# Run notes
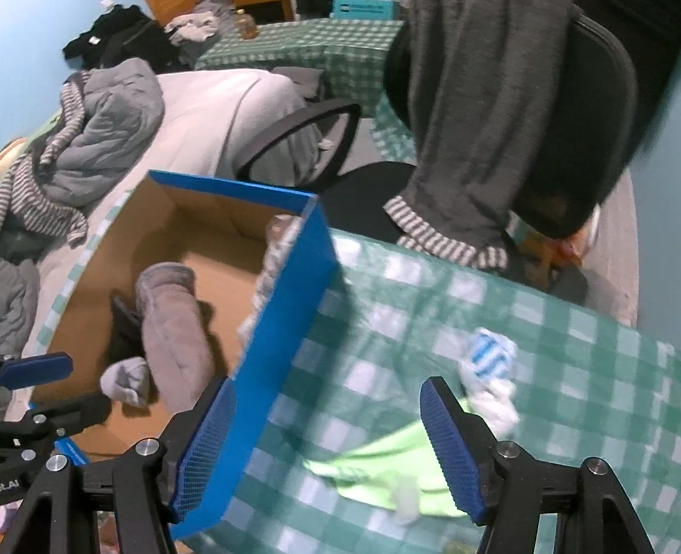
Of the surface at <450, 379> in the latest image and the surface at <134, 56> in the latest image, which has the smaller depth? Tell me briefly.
The nearer one is the surface at <450, 379> in the latest image.
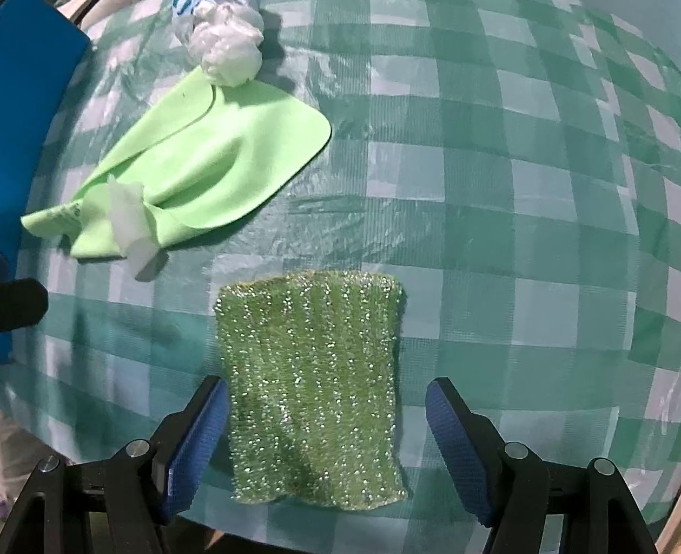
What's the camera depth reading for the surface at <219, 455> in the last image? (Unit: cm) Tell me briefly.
Roughly 14.1 centimeters.
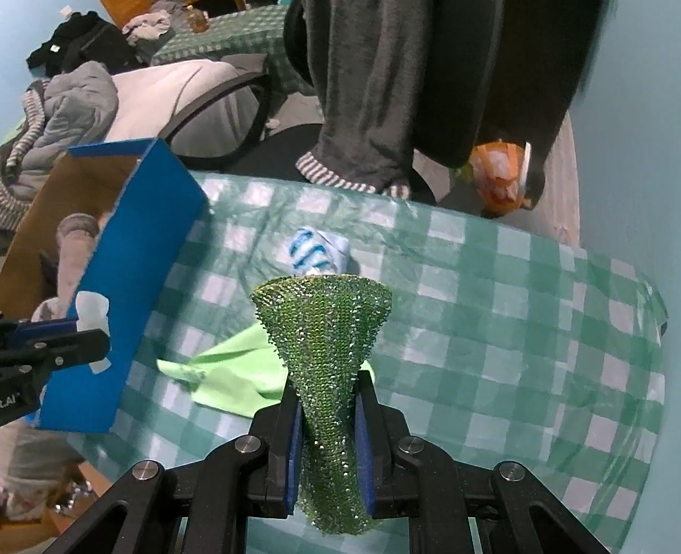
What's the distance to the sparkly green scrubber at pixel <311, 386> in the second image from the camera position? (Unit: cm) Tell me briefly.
Depth: 12.7 centimeters.
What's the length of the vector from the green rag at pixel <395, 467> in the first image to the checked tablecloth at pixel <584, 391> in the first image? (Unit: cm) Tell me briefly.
20.6 centimeters
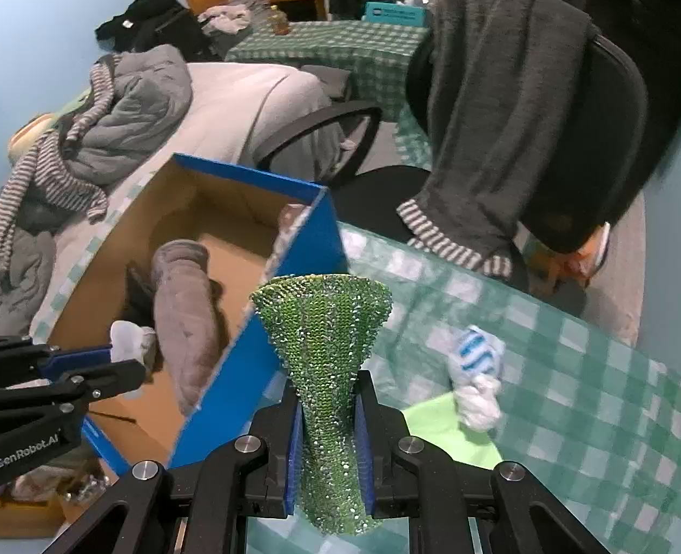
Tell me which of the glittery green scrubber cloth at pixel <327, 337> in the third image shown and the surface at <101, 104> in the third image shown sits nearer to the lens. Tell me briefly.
Going with the glittery green scrubber cloth at pixel <327, 337> in the third image shown.
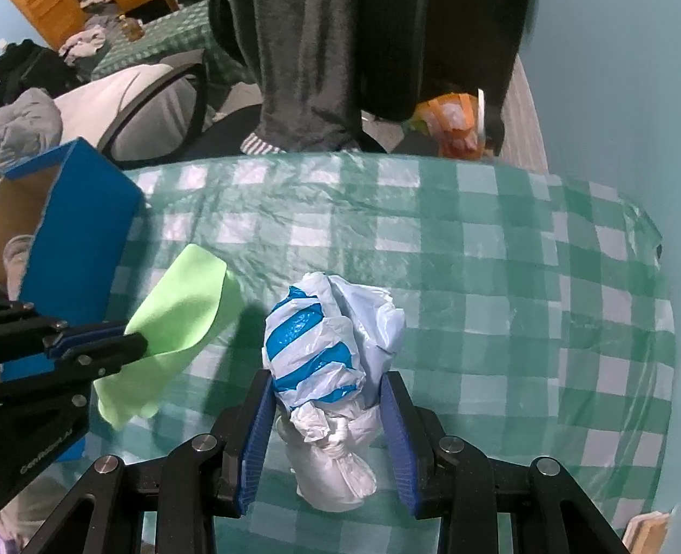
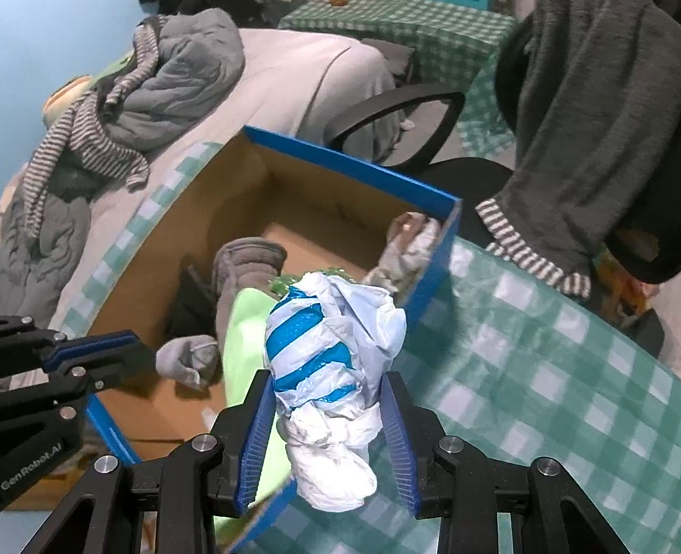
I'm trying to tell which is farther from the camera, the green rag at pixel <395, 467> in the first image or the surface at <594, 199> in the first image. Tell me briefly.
The surface at <594, 199> in the first image is further.
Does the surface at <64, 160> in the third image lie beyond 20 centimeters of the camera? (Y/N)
Y
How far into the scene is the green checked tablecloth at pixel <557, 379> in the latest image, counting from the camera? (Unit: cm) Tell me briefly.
24.8 centimeters from the camera.
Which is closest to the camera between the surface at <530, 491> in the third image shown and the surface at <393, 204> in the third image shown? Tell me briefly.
The surface at <530, 491> in the third image shown is nearer the lens.
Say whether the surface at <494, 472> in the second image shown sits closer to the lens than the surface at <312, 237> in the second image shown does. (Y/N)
Y
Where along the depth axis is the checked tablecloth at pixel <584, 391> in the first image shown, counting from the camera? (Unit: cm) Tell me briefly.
I'd say 25.5 centimeters.
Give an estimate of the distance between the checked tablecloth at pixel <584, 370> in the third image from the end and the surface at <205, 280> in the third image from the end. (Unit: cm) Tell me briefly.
approx 41.4 centimeters
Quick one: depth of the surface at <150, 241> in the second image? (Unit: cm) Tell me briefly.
Its depth is about 14.6 centimeters.
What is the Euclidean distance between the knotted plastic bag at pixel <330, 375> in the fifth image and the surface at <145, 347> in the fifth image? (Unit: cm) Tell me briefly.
~12.4 centimeters
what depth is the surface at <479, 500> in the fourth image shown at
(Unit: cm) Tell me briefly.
Its depth is about 6.0 centimeters.
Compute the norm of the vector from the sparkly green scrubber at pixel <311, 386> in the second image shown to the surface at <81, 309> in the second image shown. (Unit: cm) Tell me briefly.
15.2 centimeters
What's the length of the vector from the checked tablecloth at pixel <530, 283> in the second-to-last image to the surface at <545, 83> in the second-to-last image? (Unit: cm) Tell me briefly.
That's roughly 62.3 centimeters.
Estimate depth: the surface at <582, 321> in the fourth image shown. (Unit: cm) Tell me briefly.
Roughly 30.0 centimeters.
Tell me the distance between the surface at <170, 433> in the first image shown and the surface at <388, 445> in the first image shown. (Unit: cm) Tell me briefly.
About 23.3 centimeters apart.
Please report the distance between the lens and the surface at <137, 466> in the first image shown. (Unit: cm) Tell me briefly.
The camera is 6.1 centimeters from the surface at <137, 466> in the first image shown.
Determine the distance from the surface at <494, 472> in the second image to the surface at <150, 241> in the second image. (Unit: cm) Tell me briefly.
Looks like 16.8 centimeters.
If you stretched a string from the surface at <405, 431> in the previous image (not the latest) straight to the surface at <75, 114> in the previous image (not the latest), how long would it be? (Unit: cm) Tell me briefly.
Close to 153.2 centimeters.
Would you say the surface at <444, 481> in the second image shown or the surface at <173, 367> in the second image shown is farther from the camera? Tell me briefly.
The farther one is the surface at <173, 367> in the second image shown.
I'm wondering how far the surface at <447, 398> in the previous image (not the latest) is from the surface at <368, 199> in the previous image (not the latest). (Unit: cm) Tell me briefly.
I get 17.0 centimeters.
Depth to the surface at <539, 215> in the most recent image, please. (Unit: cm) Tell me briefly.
52.1 centimeters from the camera.
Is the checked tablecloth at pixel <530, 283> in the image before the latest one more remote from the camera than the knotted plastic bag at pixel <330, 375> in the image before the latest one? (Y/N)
Y
